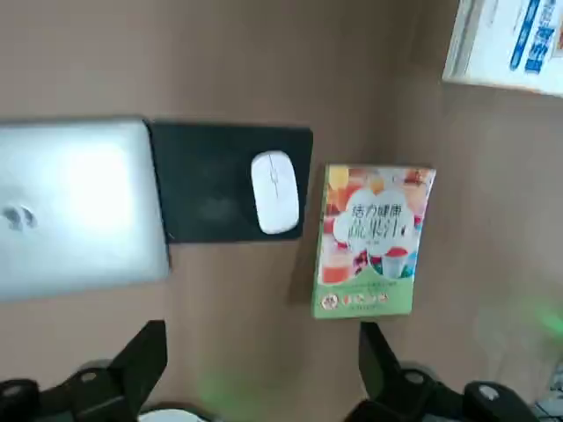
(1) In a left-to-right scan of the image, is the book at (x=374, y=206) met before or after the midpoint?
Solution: After.
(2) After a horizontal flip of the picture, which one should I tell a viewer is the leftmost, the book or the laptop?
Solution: The book.
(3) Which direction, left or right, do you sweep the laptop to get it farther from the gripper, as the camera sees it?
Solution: Left.
